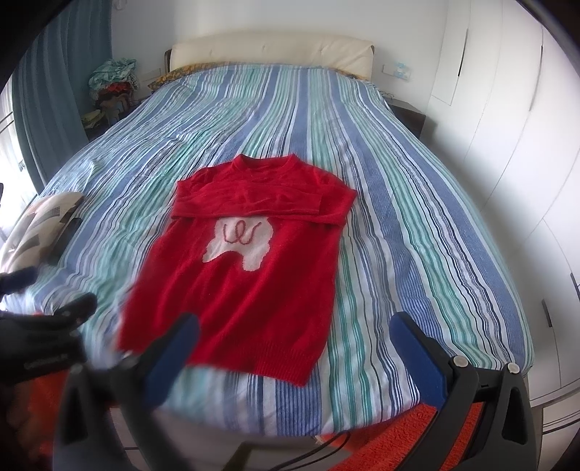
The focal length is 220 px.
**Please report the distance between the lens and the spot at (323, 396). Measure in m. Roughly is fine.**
0.23

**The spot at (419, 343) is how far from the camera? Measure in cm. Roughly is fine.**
8

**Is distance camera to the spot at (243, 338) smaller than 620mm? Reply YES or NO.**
YES.

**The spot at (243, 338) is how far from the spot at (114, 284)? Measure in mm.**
274

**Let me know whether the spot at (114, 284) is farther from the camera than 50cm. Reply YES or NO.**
NO.

